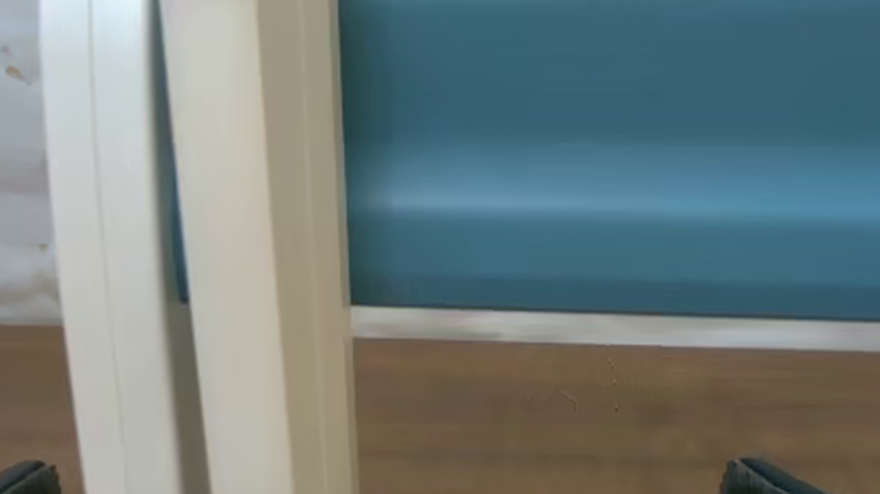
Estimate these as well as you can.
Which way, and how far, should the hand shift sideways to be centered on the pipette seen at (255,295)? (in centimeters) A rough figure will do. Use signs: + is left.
2
